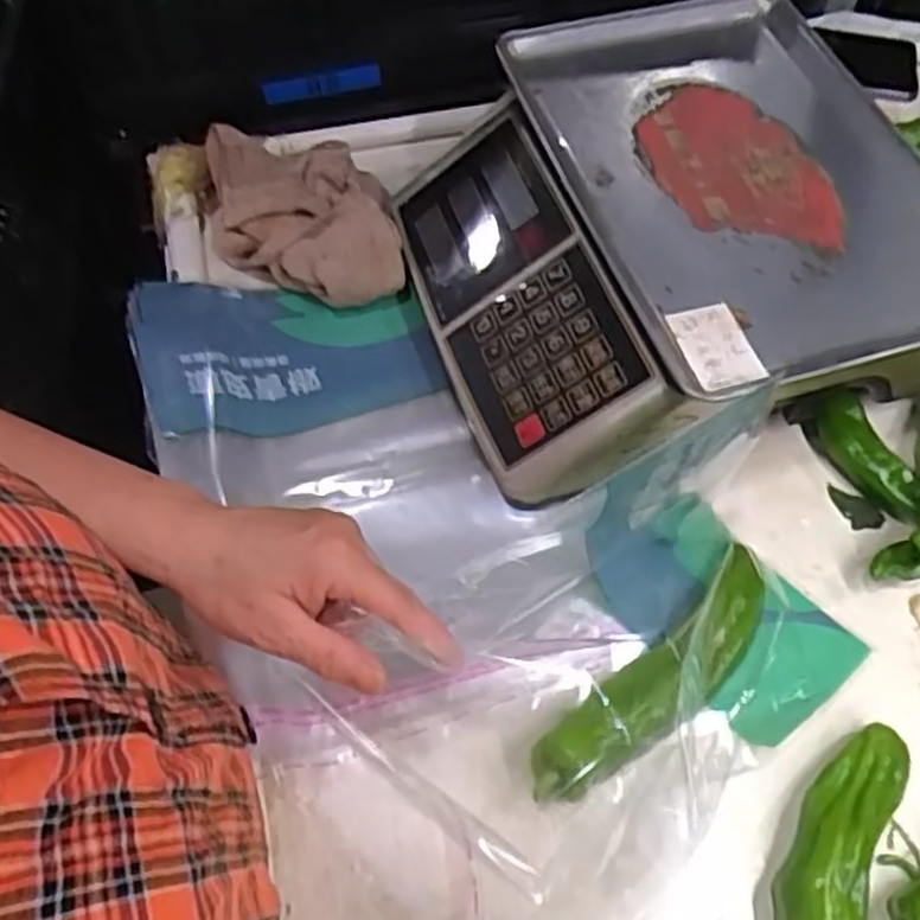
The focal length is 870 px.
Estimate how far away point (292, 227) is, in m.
0.659
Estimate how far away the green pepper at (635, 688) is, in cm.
49.3
